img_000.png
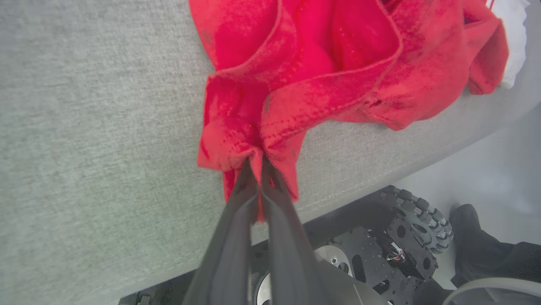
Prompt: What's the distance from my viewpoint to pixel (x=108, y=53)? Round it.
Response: About 10 cm

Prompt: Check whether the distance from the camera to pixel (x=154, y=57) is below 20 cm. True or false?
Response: True

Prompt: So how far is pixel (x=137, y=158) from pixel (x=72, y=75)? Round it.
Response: About 5 cm

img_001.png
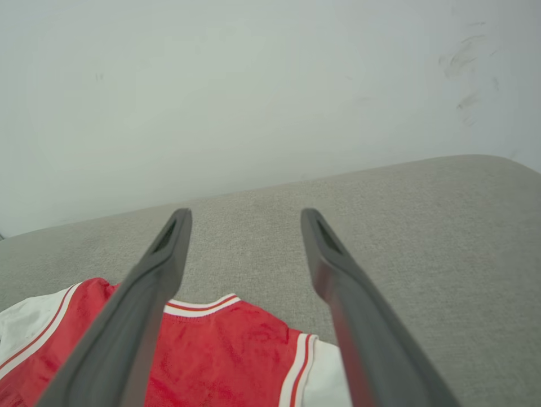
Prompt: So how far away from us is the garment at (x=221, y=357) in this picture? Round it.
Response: About 23 cm

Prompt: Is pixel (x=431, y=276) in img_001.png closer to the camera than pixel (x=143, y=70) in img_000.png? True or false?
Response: False

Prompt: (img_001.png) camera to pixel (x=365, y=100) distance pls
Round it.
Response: About 60 cm

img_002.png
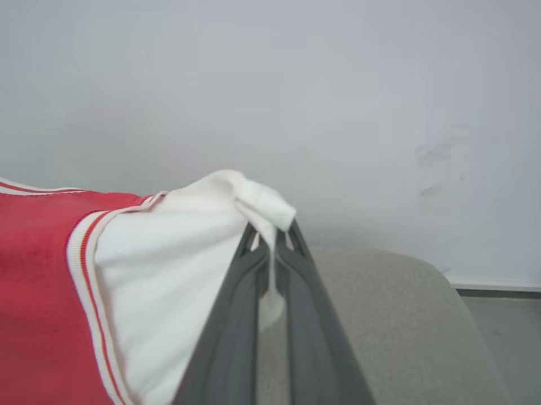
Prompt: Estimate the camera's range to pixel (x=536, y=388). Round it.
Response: About 55 cm

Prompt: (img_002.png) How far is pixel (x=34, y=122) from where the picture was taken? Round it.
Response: About 51 cm

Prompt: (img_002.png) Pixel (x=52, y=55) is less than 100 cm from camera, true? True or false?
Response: True

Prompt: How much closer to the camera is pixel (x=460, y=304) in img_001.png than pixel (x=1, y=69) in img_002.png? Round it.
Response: 20 cm

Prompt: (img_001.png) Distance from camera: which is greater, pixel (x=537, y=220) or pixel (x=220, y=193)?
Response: Pixel (x=220, y=193)

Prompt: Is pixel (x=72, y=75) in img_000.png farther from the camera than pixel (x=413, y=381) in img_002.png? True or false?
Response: False

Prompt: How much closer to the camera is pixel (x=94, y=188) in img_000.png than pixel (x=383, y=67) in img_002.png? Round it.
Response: 32 cm

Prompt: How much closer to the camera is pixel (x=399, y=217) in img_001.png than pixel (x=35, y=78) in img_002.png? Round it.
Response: 10 cm

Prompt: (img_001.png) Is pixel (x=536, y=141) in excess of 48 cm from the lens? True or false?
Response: True

